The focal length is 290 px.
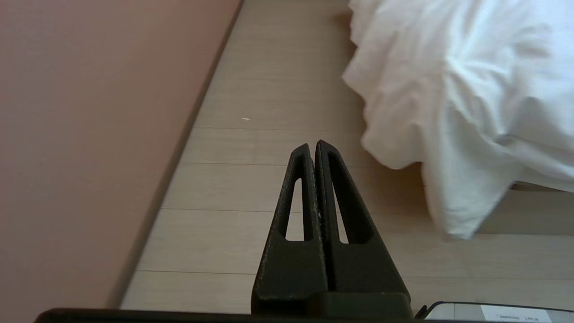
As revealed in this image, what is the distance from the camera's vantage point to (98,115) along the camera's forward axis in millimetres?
611

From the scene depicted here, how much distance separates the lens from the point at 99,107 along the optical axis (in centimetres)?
61.0

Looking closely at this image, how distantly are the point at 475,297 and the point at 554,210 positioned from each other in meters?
0.312

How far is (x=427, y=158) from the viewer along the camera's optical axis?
1.589 feet

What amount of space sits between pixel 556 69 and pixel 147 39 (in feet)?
2.895

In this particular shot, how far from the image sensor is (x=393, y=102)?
523mm

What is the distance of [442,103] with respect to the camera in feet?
1.392

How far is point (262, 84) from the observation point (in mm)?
1416

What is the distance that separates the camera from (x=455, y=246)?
81.2cm

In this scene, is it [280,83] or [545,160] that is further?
[280,83]

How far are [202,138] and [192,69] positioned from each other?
28.6 centimetres

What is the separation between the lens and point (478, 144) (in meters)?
0.456

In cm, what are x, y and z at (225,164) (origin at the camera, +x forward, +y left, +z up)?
(102.5, 21.7, 0.2)

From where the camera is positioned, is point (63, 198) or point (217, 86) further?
point (217, 86)

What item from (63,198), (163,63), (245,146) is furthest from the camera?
(245,146)

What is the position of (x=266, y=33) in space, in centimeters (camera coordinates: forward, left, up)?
(185.6, 13.3, 83.2)

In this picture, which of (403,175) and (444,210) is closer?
(444,210)

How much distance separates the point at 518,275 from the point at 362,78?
65.0 centimetres

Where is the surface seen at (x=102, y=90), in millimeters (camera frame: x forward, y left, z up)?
(615, 391, 158)

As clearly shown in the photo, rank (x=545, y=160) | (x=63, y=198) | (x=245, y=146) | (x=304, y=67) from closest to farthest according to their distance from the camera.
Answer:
(x=545, y=160) → (x=63, y=198) → (x=245, y=146) → (x=304, y=67)

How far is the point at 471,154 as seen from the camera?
18.94 inches

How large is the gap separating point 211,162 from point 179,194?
16.4 cm

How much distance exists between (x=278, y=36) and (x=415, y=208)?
1403 millimetres
